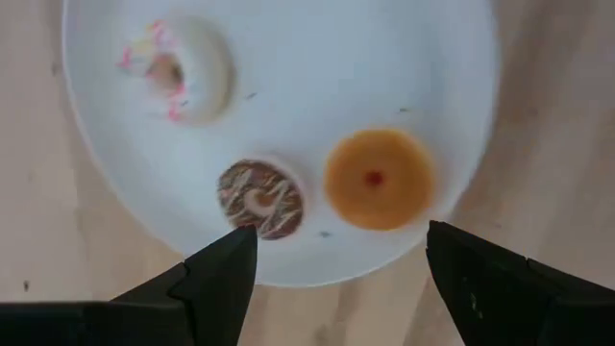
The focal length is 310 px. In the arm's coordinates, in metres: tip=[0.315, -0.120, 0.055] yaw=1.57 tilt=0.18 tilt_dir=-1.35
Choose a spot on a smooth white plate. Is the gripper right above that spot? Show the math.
Smooth white plate: at (344, 62)
Going straight down, the gripper lands at: (346, 187)
Gap right in the picture ~ -0.004 m
Gap up in the picture ~ 0.054 m
Picture right, in the arm's axes = (cos(yaw), sin(yaw)) = (cos(1.57), sin(1.57)) = (0.001, 1.000)
Picture up, in the arm's axes = (-sin(yaw), cos(yaw)) = (-1.000, 0.001)
Move = gap right * picture right + gap up * picture up = -0.004 * (0.001, 1.000) + 0.054 * (-1.000, 0.001) = (-0.054, -0.004) m
Target = tip + move = (0.315, -0.120) + (-0.054, -0.004) = (0.261, -0.124) m
Length of the move = sqrt((-0.054)**2 + (-0.004)**2) = 0.054 m
Lined up (within 0.02 m)? 0.054 >= 0.02, so no
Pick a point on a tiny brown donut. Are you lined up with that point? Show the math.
Tiny brown donut: at (259, 193)
Going straight down, the gripper lands at: (346, 187)
Gap right in the picture ~ -0.044 m
Gap up in the picture ~ -0.009 m
Picture right, in the arm's axes = (cos(yaw), sin(yaw)) = (cos(1.57), sin(1.57)) = (0.001, 1.000)
Picture up, in the arm's axes = (-sin(yaw), cos(yaw)) = (-1.000, 0.001)
Move = gap right * picture right + gap up * picture up = -0.044 * (0.001, 1.000) + (-0.009) * (-1.000, 0.001) = (0.009, -0.044) m
Target = tip + move = (0.315, -0.120) + (0.009, -0.044) = (0.324, -0.164) m
Length of the move = sqrt(0.009**2 + (-0.044)**2) = 0.045 m
Lined up (within 0.02 m)? 0.045 >= 0.02, so no
